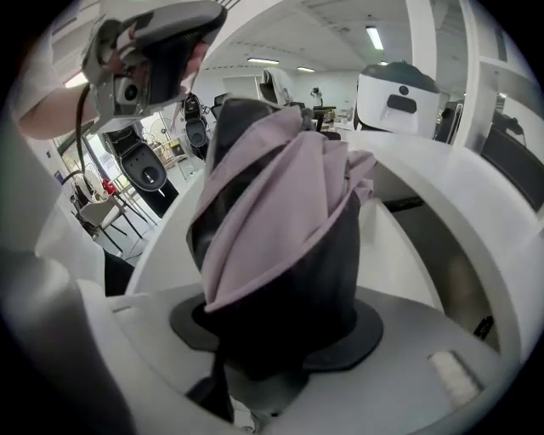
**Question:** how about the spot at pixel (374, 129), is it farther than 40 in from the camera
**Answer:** No.

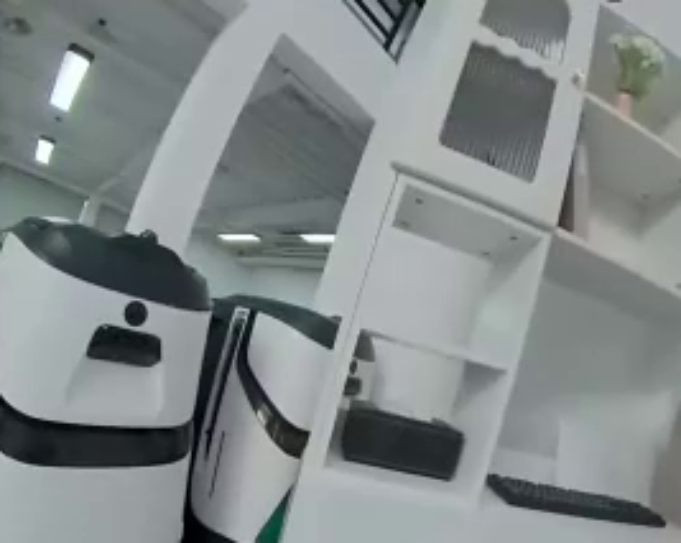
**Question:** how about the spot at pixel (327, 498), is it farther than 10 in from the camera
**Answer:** Yes.

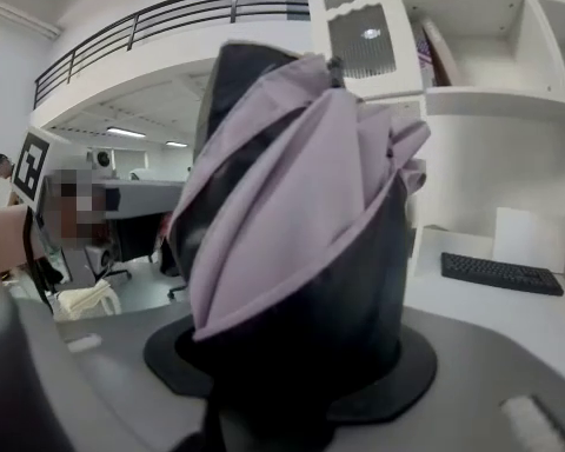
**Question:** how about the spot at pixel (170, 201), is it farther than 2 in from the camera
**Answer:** Yes.

